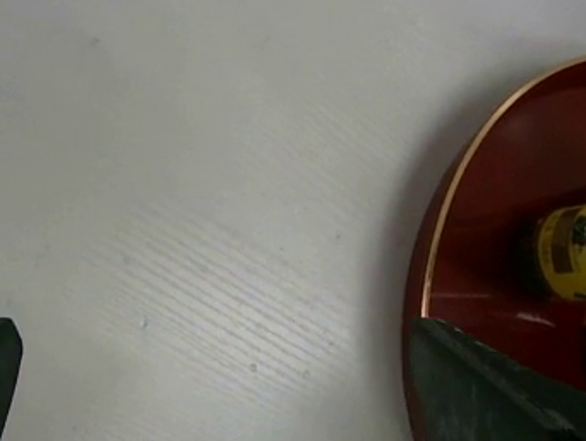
The camera is separated from the surface at [278, 187] by 0.288 metres.
As for the surface at [101, 211] and the surface at [439, 138], the farther away is the surface at [439, 138].
The range from the camera to the surface at [456, 16] is 0.347 metres.
